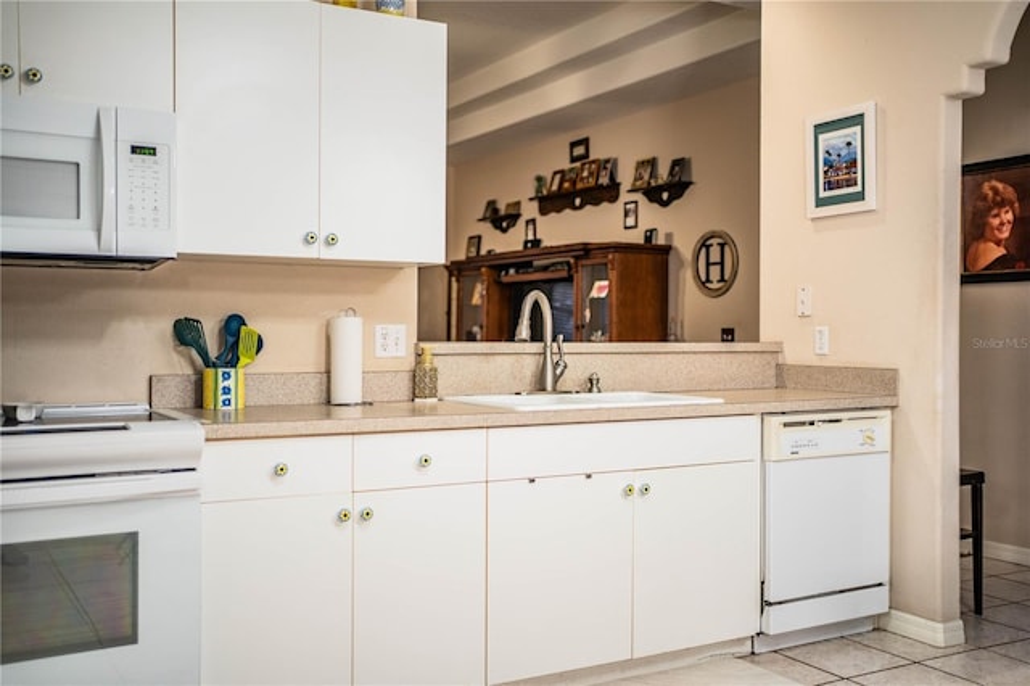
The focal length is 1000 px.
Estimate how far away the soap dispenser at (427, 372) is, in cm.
311.1
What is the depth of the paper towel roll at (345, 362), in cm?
294.3
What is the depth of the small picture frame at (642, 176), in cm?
668.8
